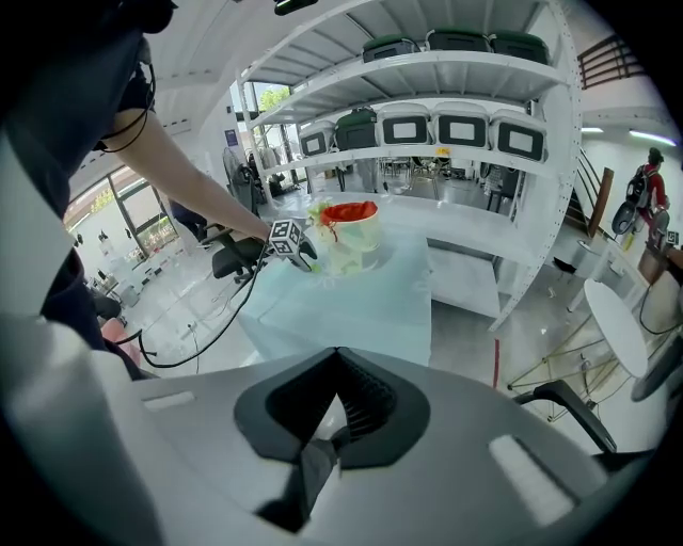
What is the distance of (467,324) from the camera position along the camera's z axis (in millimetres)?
940

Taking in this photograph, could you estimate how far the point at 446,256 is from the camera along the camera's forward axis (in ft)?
4.079

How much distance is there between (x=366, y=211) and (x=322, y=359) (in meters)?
0.471

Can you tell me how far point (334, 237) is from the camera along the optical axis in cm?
46.4

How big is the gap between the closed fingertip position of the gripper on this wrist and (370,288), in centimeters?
38.1

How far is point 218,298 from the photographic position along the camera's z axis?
158.5 cm

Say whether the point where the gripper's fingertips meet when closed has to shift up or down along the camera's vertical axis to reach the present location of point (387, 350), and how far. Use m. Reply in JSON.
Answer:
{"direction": "down", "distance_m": 0.121}

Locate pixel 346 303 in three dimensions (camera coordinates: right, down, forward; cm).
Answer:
(1.4, 9.4, 44.4)

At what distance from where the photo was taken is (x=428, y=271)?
1.610 feet

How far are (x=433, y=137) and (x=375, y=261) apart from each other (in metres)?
0.737

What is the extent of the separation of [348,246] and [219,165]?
435.8 cm

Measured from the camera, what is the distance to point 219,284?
1773 millimetres

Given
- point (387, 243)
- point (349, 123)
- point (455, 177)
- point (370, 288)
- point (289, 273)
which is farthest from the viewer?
point (455, 177)

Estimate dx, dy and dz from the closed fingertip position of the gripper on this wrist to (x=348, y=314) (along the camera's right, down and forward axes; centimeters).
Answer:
(2.5, 6.3, 30.6)

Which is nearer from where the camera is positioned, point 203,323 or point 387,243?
point 387,243

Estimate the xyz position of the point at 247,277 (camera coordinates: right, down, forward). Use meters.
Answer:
(-0.951, 0.081, 1.482)

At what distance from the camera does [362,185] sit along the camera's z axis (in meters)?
2.481

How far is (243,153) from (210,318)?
4127 millimetres

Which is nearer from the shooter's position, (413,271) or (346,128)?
(413,271)

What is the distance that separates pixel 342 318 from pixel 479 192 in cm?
416.5

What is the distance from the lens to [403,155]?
61.2 centimetres

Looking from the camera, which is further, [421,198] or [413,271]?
[421,198]

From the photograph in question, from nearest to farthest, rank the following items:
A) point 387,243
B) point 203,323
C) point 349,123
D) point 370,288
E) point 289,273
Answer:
1. point 370,288
2. point 289,273
3. point 387,243
4. point 349,123
5. point 203,323

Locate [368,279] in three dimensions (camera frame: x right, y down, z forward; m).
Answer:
(0.087, 0.032, 0.504)

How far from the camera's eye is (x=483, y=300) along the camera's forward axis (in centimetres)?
86.2

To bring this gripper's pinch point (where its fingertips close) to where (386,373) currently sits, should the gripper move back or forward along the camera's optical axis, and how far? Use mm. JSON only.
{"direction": "back", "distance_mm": 36}

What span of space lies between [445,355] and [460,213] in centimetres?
92.3
